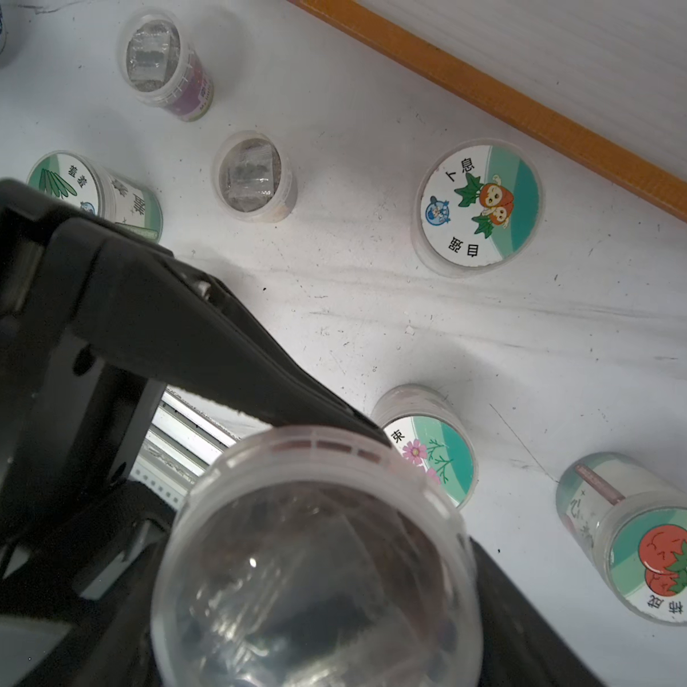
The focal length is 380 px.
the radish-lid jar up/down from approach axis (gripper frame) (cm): up: 5
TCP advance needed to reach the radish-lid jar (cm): 21
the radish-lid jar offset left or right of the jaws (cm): right: 11
